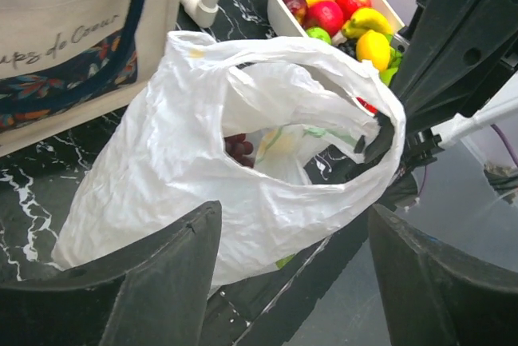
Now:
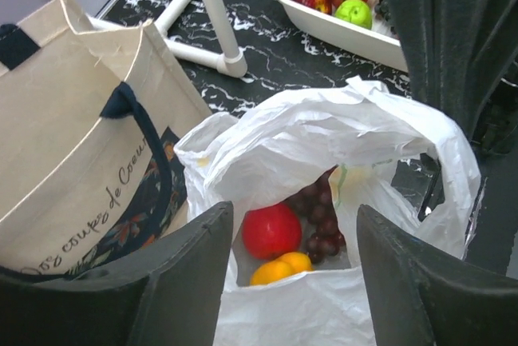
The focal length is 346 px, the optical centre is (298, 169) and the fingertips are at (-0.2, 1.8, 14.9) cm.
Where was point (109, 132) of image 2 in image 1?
out of view
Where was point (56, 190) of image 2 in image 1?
[19, 0]
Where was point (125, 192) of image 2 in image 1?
[67, 50]
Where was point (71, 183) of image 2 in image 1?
[38, 5]
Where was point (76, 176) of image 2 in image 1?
[47, 3]
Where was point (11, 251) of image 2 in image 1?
out of view
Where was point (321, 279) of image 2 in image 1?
[272, 186]
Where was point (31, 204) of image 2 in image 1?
out of view
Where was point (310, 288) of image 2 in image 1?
[258, 190]
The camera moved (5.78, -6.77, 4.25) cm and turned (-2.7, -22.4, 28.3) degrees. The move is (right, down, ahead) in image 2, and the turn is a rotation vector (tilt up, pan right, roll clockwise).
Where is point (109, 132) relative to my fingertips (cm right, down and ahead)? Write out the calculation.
Same point in image 1: out of view, so can't triangulate
Depth ≈ 29.0 cm
Right of the camera ≈ -16.0 cm
Down from the camera ≈ -3.2 cm
From the fingertips = (right, down, depth) − fingertips = (-16.0, -3.2, 29.0) − (-0.2, 1.8, 14.9) = (-15.8, -5.0, 14.1) cm
Between the fingers? no
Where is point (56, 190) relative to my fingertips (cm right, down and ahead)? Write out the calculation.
Same point in image 1: (19, 0)
Lens distortion: small
Corrected for the turn = (19, 0) rotated by (2.7, 22.4, -28.3) degrees = (152, 113)
Parallax in x = 152 − 56 = 96 px
Pixels from centre = 152 − 298 = -146 px
Depth = (focal length × move right − pixels from centre × move ahead) ÷ parallax = (346 × 5.78 − (-146) × 4.25) ÷ 96 = (1999.88 − (-620.5)) ÷ 96 = 2620.38 ÷ 96 = 27.3 cm
Right of the camera ≈ -19.4 cm
Down from the camera ≈ 1.7 cm
From the fingertips = (right, down, depth) − fingertips = (-19.4, 1.7, 27.3) − (-0.2, 1.8, 14.9) = (-19.2, -0.1, 12.4) cm
Between the fingers? no
